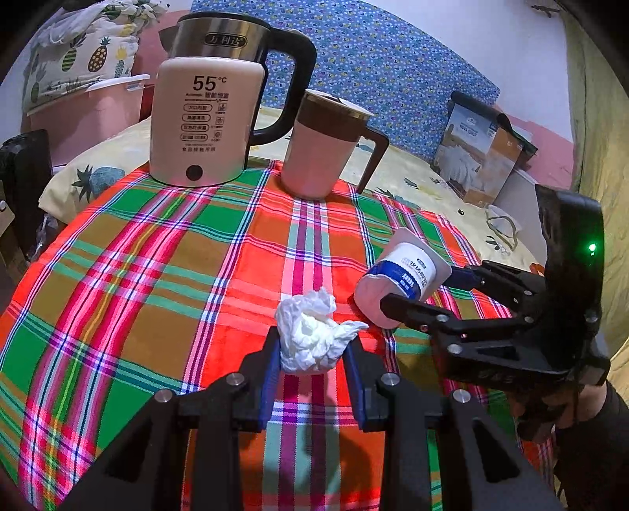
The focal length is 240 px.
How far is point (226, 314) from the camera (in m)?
0.155
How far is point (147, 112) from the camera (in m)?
0.774
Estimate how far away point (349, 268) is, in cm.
23.0
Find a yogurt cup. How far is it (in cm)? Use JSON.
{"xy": [401, 279], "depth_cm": 16.5}
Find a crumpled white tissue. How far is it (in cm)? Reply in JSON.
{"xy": [310, 341], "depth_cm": 9.7}
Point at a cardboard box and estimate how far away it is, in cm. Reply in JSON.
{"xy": [483, 149], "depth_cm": 90.1}
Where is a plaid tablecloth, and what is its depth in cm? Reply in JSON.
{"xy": [157, 275], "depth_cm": 15.5}
